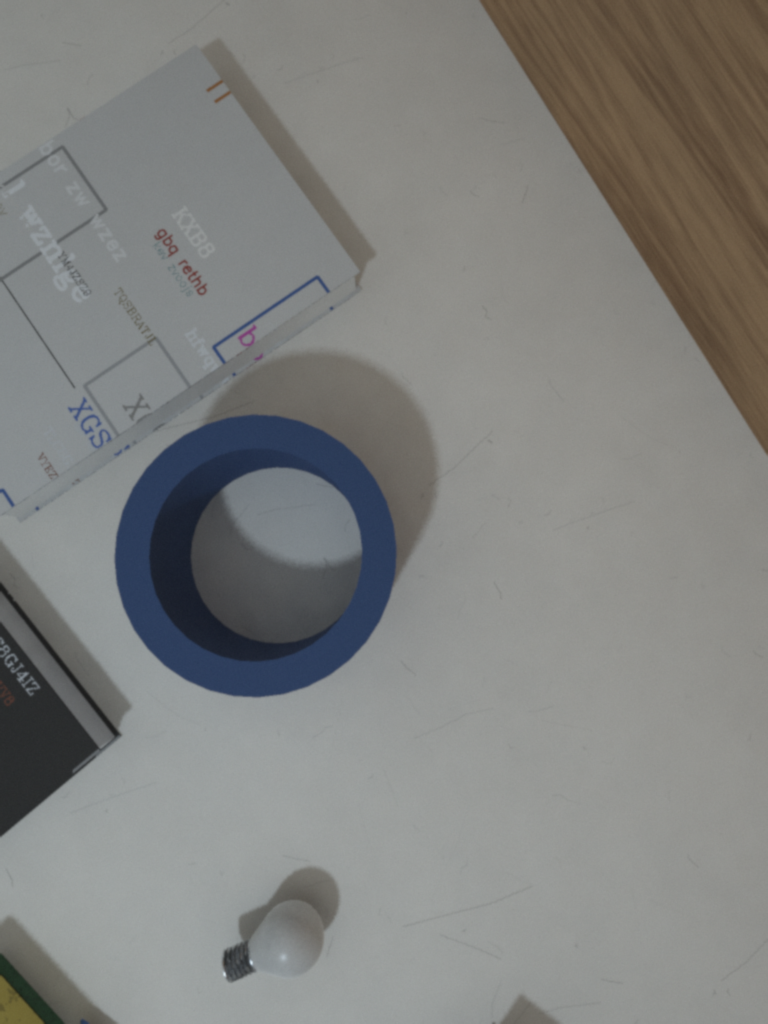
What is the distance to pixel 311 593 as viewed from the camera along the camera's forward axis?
0.268m

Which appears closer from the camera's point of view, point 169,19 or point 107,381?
point 107,381

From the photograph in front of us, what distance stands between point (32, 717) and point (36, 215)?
20.7 cm

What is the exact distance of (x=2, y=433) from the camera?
25.4 cm

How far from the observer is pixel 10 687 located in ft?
0.805

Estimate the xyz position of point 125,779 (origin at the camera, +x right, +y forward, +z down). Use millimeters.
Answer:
(-109, 262, 113)

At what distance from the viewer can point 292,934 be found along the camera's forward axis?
0.235 m

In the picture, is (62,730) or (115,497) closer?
(62,730)

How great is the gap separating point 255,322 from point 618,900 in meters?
0.284

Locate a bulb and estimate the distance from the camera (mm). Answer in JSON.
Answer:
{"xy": [278, 944], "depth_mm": 234}

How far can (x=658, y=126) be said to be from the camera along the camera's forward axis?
0.230 m

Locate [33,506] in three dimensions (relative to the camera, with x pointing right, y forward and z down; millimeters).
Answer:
(-151, 268, -2)

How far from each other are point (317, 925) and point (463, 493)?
0.182 metres

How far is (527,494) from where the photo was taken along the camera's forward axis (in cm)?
27.1

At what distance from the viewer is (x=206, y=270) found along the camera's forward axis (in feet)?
0.851

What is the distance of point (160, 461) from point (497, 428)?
141 millimetres

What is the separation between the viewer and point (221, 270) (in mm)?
259
